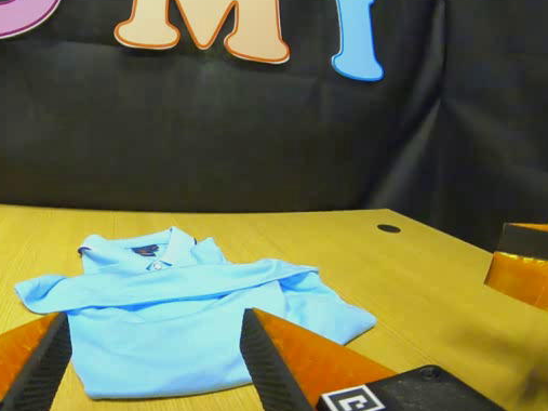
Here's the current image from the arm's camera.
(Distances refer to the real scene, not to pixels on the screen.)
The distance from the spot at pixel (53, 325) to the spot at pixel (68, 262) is 29 centimeters.
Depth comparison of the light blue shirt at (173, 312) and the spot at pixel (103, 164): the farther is the spot at pixel (103, 164).
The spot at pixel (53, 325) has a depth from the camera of 11 centimeters.
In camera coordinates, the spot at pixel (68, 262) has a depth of 35 centimeters.
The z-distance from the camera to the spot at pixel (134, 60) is 49 centimeters.
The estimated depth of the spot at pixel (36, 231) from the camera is 40 centimeters.
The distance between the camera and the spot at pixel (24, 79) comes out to 42 centimeters.
